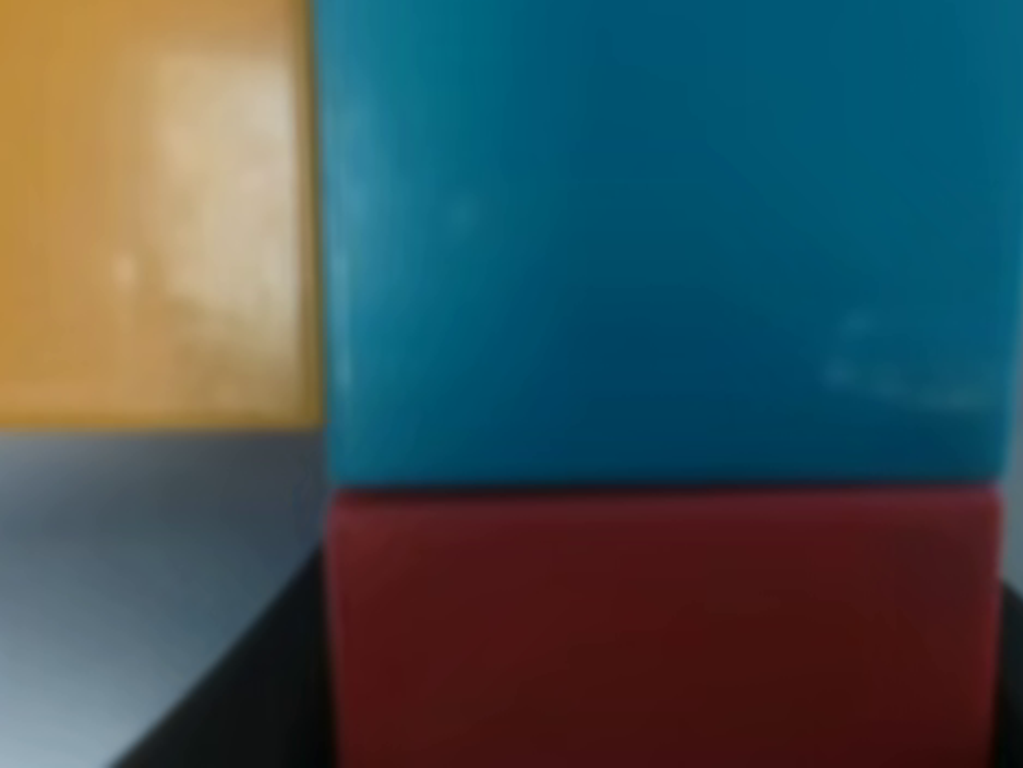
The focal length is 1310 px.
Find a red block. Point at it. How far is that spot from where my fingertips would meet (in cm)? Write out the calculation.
Where the fingertips would meet: pixel (613, 590), depth ≈ 12.0 cm
Red block: pixel (666, 627), depth ≈ 8.4 cm
Ahead = object depth - fingertip depth = 8.4 - 12.0 = -3.6 cm
Right of the fingertips ≈ 0.2 cm
Down from the fingertips ≈ -0.7 cm
Total distance = √(ahead² + right² + down²) = √((-3.6)² + 0.2² + (-0.7)²) = 3.7 cm
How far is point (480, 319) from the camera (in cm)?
8.1
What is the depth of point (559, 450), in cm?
8.2
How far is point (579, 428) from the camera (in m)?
0.08
